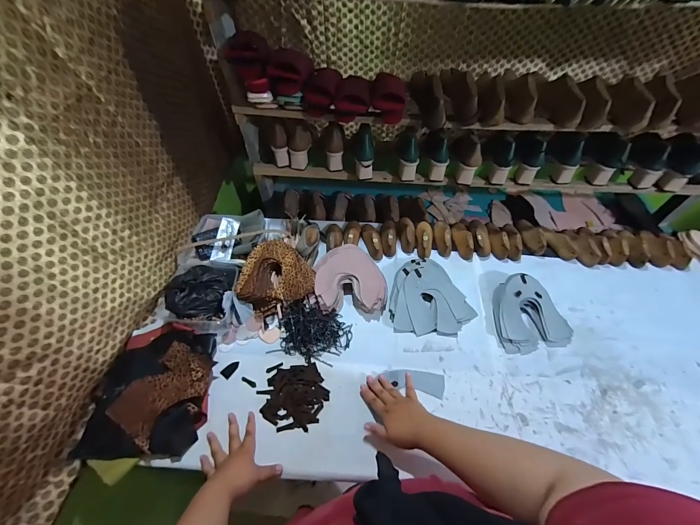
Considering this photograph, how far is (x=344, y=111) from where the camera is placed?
0.785m

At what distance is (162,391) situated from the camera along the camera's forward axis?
2.096ft

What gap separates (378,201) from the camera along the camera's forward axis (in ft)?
3.885

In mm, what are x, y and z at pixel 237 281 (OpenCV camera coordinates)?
(-285, 49, 765)

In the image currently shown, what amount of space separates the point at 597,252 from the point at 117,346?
4.151 feet

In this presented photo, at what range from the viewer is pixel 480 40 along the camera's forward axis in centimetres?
95.6

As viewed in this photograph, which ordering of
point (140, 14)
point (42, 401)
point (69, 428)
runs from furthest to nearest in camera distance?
point (140, 14)
point (69, 428)
point (42, 401)

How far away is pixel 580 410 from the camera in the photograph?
25.45 inches

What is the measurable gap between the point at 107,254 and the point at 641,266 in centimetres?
136.9

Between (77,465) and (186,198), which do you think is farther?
(186,198)

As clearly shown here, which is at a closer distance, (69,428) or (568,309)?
(69,428)

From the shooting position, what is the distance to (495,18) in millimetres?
899

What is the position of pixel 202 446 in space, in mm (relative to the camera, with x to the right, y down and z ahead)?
(-298, 372, 612)

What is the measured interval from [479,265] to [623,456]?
1.642 feet

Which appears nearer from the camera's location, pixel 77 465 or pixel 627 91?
pixel 77 465

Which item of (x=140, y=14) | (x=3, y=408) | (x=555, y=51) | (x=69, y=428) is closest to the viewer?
(x=3, y=408)

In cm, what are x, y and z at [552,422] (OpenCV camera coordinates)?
(42.3, 33.6, 63.2)

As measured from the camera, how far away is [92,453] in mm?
592

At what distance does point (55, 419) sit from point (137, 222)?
0.424 metres

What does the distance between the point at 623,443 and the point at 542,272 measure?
0.410m

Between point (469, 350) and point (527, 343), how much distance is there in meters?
0.139

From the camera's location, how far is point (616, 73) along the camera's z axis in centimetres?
100.3

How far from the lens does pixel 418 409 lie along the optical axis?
20.98 inches
